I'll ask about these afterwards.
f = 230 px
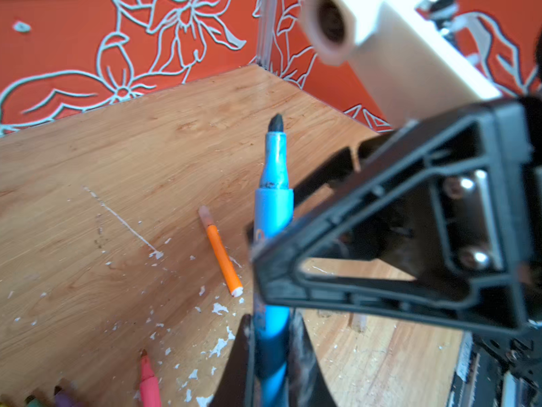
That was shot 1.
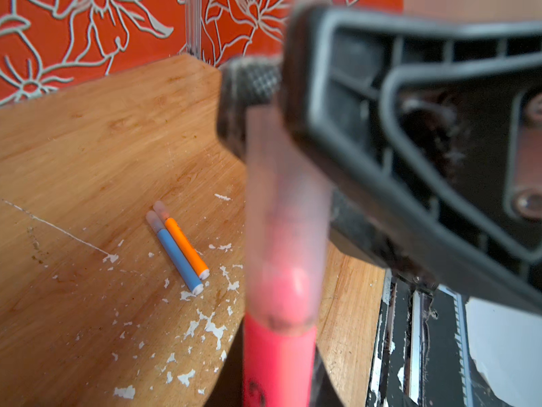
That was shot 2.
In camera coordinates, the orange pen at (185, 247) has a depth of 0.311 metres.
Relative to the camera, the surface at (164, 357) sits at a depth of 0.248 metres.
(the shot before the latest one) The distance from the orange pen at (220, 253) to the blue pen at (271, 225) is 0.239 metres.
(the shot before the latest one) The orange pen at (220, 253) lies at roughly 0.303 metres from the camera.
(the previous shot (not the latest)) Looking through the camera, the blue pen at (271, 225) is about 0.080 metres away.
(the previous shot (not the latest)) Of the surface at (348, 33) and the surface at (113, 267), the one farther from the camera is the surface at (113, 267).
